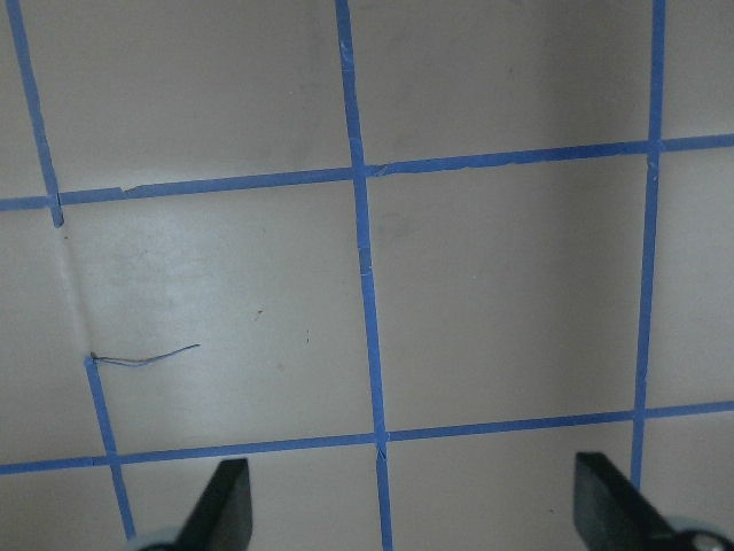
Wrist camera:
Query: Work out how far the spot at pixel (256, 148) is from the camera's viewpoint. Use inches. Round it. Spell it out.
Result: seventeen inches
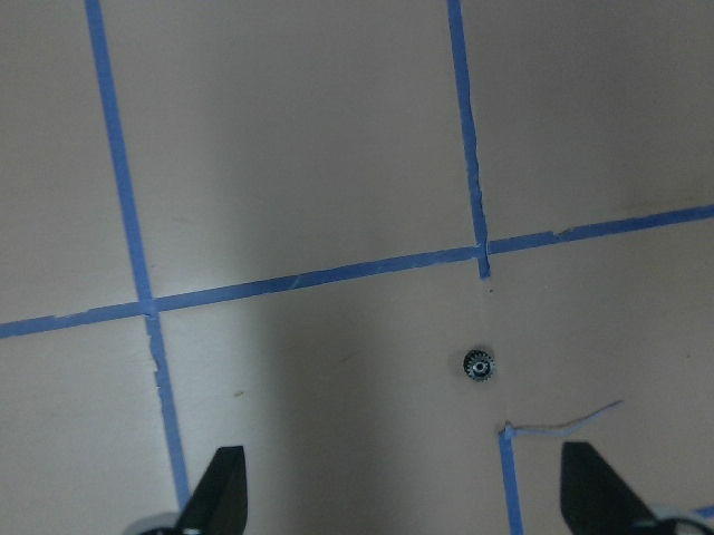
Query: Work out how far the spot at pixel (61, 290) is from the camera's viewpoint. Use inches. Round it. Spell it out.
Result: fourteen inches
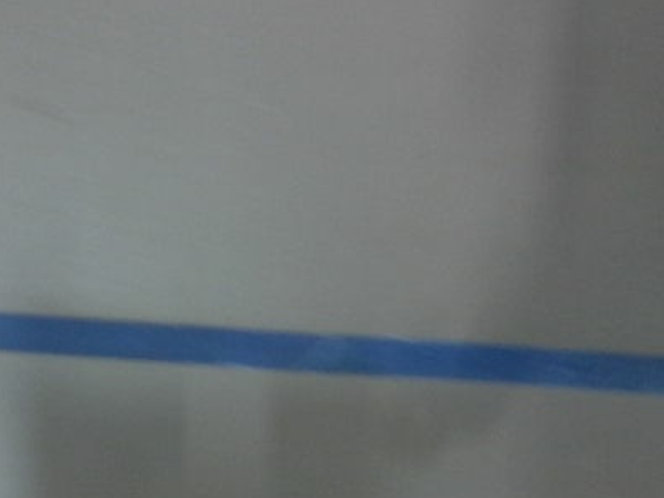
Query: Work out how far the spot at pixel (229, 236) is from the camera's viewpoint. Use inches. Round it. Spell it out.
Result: eight inches
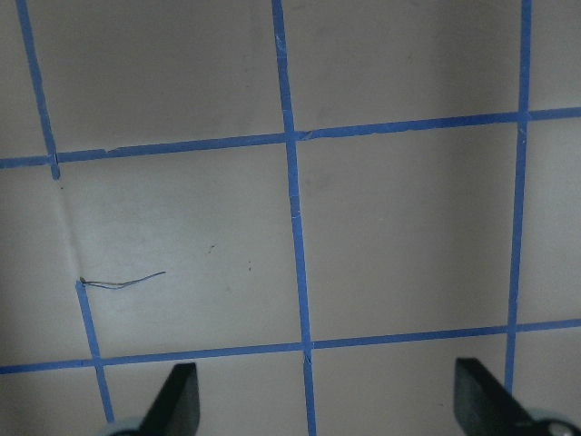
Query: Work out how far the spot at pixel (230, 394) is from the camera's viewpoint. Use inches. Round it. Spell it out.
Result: twenty inches
